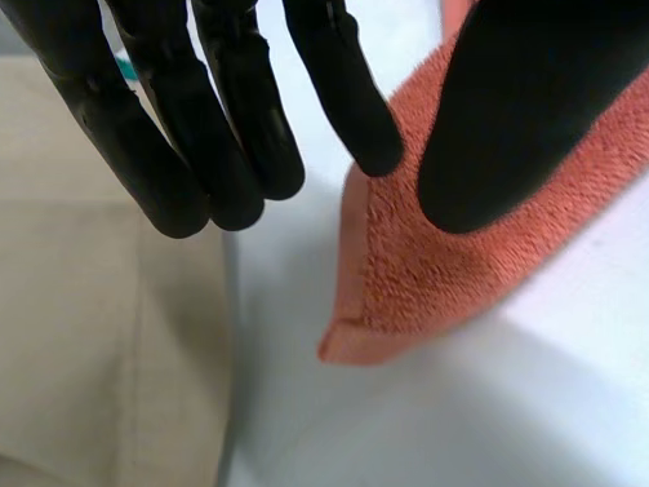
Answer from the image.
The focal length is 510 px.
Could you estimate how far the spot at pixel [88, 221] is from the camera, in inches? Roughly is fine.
7 in from the camera.
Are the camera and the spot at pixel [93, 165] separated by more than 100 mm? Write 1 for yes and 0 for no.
1
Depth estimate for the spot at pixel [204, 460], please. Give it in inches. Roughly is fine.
Around 6 in.
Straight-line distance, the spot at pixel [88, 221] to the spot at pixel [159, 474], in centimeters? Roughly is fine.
About 10 cm, straight-line.
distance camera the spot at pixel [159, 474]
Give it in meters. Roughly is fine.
0.15 m or so.
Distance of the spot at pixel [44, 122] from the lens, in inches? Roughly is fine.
The spot at pixel [44, 122] sits about 8 in away.
